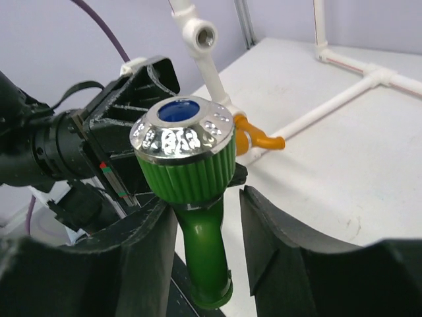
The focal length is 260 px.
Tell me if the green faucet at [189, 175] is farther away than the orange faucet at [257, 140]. No.
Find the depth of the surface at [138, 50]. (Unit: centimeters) 75.3 cm.
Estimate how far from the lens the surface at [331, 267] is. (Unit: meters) 0.046 m.
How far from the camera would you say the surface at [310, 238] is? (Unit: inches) 2.9 in.
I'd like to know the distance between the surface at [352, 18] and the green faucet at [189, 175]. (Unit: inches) 29.6 in.
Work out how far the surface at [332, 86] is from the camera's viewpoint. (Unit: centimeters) 62.5 cm.
